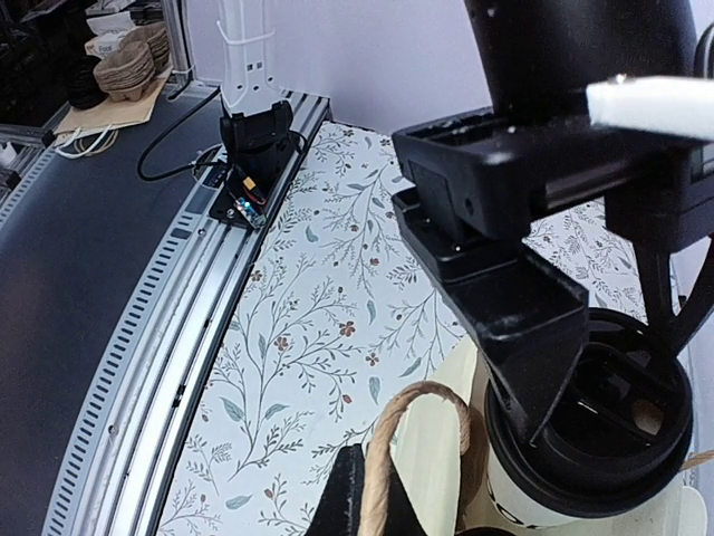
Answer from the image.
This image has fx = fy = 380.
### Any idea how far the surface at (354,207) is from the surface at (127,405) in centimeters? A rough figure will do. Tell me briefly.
Roughly 39 cm in a straight line.

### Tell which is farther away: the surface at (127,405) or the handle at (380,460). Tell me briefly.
The surface at (127,405), by depth.

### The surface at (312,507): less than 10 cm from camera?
no

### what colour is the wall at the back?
it's a pale lilac colour.

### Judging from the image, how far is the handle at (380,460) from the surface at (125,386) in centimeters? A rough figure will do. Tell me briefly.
Close to 40 cm.

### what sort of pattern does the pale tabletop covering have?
leafy sprigs with small flowers

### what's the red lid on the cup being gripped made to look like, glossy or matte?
the lid on that cup is actually black, not red, and it looks fairly glossy.

